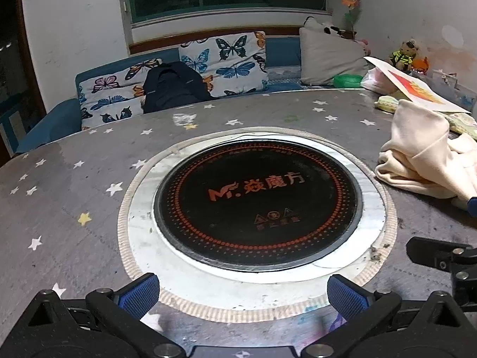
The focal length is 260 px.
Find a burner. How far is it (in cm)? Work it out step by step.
Pixel: (252, 205)
Edge pixels: (154, 205), (361, 205)
Apparent size = 361 - 154 = 207 px
Real size ≈ 23.3 cm
Distance from the camera = focal length · real size / apparent size = 260 · 23.3 / 207 = 29.3 cm
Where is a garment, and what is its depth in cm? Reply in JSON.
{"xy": [172, 84], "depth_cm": 137.0}
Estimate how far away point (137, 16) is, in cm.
184.7
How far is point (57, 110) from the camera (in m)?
1.255
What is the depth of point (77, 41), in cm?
133.5
